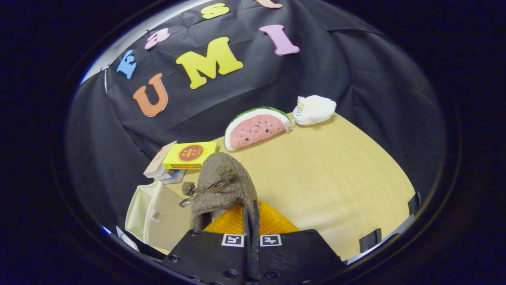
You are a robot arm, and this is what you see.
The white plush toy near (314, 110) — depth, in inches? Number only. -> 18.6
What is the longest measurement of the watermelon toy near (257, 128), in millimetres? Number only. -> 283
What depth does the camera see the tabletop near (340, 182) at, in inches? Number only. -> 11.1
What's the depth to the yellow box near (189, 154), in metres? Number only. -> 0.543
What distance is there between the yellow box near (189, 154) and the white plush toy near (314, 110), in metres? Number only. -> 0.601
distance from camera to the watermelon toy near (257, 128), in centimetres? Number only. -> 52.2
